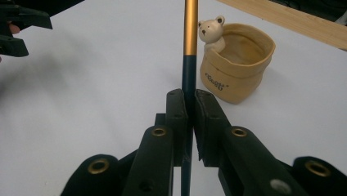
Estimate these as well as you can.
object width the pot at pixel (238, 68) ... 7.4cm.
